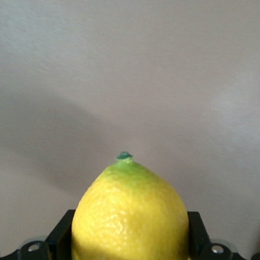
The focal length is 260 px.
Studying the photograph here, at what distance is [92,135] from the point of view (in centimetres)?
25.9

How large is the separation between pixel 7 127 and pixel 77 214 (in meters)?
0.163

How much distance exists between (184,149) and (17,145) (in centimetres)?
16.8

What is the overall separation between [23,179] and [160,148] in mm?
143

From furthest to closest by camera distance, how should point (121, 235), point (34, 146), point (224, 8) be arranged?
point (34, 146), point (224, 8), point (121, 235)

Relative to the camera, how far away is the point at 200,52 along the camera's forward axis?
0.243m

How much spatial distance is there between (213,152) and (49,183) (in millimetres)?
173

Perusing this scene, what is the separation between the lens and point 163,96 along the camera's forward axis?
25.1 centimetres

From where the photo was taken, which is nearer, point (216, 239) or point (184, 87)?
point (184, 87)

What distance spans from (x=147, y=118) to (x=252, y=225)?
167 millimetres

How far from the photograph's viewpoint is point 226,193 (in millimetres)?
266

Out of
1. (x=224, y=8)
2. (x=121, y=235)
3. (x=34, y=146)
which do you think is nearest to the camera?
(x=121, y=235)

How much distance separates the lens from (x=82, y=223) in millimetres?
127

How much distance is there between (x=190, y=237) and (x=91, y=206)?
0.179 feet

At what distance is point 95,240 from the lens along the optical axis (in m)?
0.119

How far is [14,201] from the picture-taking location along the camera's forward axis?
0.273 m

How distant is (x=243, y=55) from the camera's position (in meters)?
0.242

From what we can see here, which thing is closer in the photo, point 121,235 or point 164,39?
point 121,235

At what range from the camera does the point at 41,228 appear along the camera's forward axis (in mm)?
278

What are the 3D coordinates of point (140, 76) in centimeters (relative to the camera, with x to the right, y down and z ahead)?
(1.1, -5.2, 24.8)

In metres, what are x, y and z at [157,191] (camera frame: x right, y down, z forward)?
(0.014, 0.031, 0.129)

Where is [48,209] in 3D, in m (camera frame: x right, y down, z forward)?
(-0.086, 0.083, 0.274)
